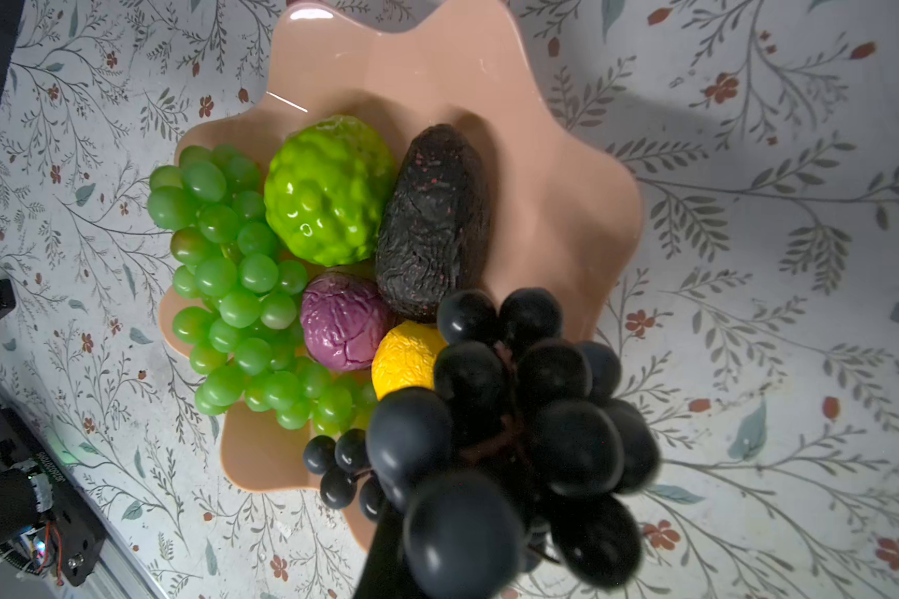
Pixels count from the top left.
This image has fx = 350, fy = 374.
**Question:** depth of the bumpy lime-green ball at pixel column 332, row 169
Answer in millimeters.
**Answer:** About 157 mm from the camera.

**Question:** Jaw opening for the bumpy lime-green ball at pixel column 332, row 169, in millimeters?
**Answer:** 55 mm or so.

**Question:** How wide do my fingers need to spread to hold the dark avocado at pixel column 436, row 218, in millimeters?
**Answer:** 52 mm or so.

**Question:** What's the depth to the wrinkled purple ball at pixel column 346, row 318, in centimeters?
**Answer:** Roughly 17.9 cm.

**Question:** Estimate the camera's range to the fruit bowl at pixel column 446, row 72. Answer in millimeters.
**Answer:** Approximately 169 mm.

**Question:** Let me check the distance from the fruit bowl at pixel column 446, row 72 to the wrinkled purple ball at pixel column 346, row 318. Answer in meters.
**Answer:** About 0.123 m, straight-line.

